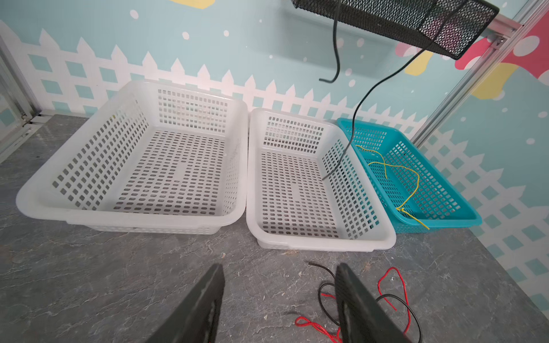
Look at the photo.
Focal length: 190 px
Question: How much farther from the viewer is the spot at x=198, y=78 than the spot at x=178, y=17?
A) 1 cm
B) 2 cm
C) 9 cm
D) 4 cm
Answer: C)

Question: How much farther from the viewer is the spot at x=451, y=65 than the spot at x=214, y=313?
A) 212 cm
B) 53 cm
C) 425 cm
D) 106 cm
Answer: B)

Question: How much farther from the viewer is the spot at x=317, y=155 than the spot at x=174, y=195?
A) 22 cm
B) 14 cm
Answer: A)

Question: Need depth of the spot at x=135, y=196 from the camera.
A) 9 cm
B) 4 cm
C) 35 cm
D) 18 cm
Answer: C)

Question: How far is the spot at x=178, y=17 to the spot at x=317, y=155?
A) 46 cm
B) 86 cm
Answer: A)

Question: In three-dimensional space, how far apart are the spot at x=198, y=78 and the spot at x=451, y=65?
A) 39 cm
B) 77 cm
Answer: B)

